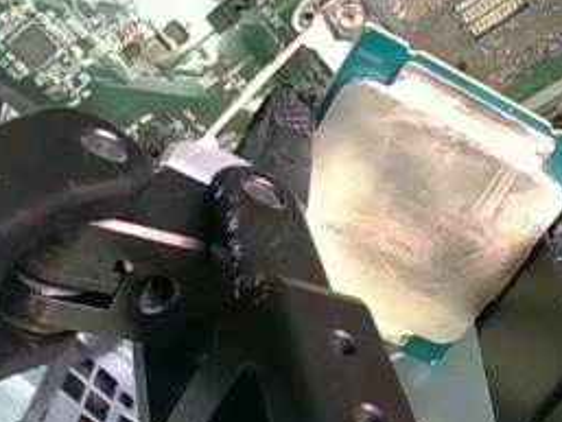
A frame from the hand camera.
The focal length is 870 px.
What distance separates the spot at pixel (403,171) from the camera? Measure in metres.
0.139 m.

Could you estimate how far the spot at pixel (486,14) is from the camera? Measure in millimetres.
258 mm.

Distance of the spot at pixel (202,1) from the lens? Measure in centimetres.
26.7 cm.

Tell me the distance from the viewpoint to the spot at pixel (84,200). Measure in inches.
3.8 in.

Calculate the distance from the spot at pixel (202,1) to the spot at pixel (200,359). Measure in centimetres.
17.6 cm.

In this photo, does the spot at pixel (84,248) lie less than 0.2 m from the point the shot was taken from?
Yep.

